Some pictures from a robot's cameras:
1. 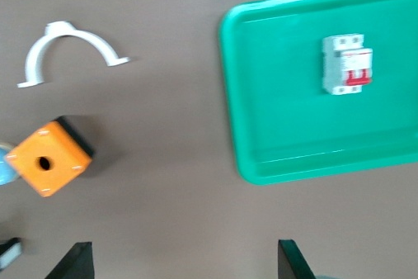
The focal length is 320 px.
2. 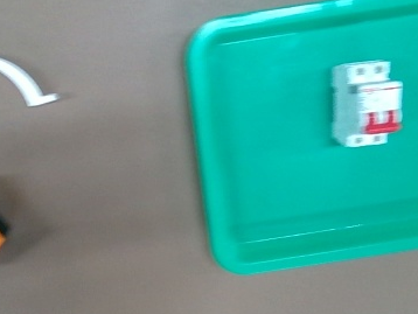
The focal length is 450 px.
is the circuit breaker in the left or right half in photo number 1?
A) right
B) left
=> A) right
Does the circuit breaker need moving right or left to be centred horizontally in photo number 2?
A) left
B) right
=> A) left
